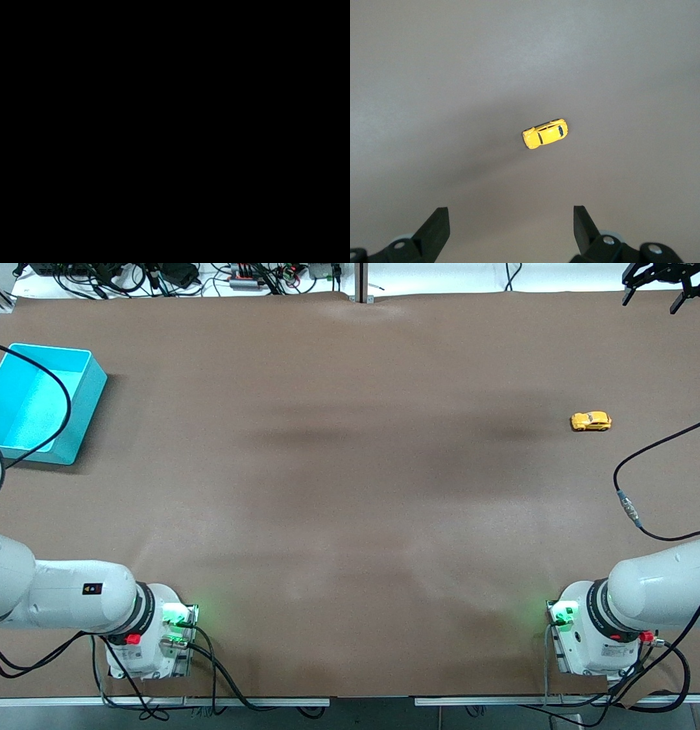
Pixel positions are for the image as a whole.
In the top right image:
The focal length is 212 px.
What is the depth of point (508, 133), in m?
0.514
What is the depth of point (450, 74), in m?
0.475
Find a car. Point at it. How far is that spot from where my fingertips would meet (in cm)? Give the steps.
Where the fingertips would meet: at (512, 209), depth ≈ 16.4 cm
Car: at (544, 134), depth ≈ 48.4 cm
Ahead = object depth - fingertip depth = 48.4 - 16.4 = 32.0 cm
Right of the fingertips ≈ 5.2 cm
Down from the fingertips ≈ -5.5 cm
Distance = √(ahead² + right² + down²) = √(32.0² + 5.2² + (-5.5)²) = 32.9 cm
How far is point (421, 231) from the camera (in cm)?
11.6
